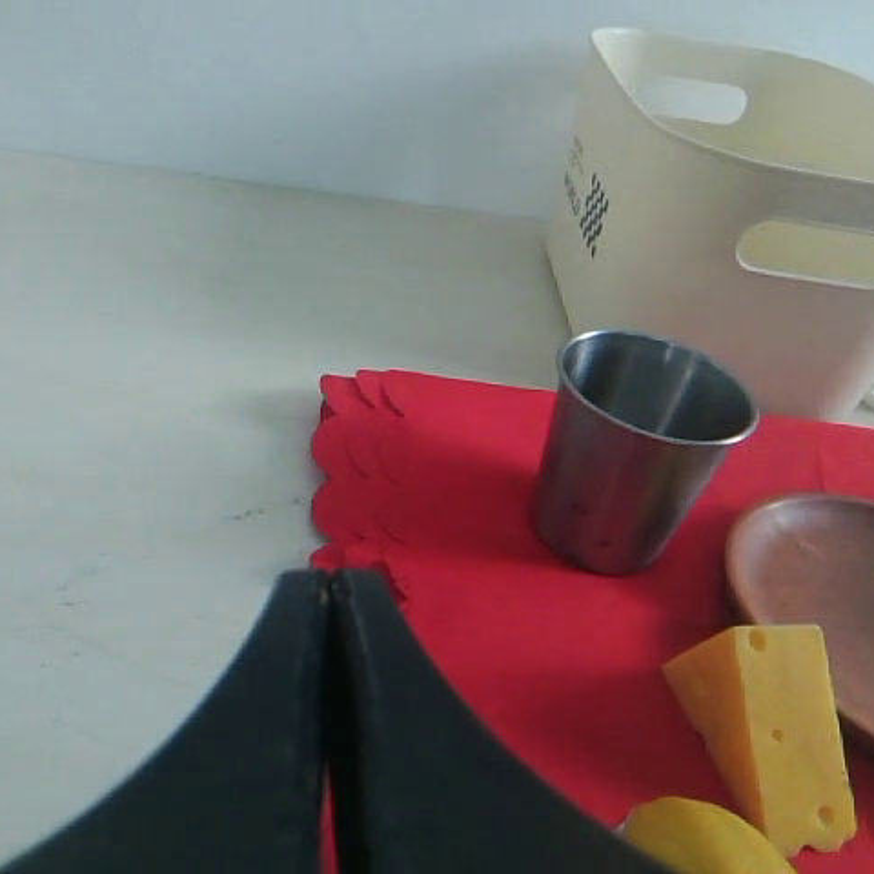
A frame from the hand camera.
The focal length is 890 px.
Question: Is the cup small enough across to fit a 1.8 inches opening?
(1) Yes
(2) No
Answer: (2)

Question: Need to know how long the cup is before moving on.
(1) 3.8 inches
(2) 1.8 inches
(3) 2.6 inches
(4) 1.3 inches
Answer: (1)

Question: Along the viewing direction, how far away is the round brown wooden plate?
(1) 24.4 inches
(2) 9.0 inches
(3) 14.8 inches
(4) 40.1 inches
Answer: (3)

